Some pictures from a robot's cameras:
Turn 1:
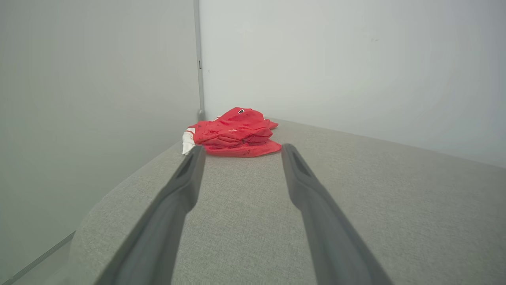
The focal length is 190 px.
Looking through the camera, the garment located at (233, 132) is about 15.3 inches away.
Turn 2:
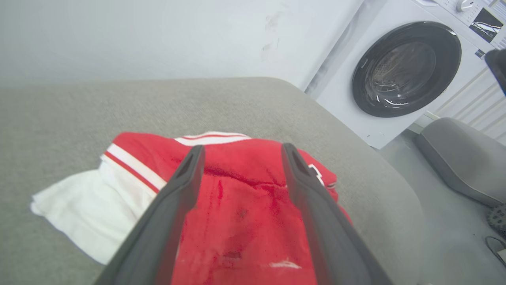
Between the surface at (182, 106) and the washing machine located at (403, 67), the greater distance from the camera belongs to the washing machine located at (403, 67).
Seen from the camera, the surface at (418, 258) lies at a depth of 11.0 inches.
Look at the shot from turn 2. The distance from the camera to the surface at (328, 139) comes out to 15.9 inches.
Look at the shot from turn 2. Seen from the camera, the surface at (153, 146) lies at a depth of 7.5 inches.
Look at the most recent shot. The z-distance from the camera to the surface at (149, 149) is 7.5 inches.
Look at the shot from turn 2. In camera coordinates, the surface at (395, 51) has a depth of 43.4 inches.
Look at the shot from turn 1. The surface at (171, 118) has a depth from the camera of 29.6 inches.
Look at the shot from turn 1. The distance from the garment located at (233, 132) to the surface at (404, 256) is 12.3 inches.
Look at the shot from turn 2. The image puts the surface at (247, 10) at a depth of 21.2 inches.
